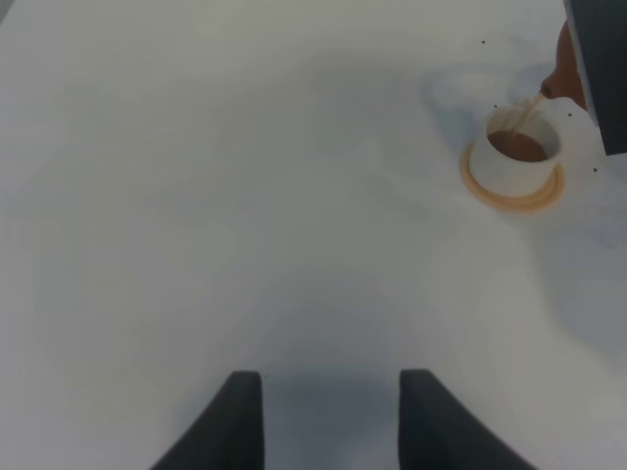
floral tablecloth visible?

No.

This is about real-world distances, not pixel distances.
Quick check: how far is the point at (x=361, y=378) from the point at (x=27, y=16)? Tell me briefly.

About 41.8 cm.

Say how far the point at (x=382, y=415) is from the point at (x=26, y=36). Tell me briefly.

About 41.7 cm apart.

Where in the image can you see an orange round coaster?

(x=520, y=203)

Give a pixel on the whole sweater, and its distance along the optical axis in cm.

No whole sweater in view, so I can't say.

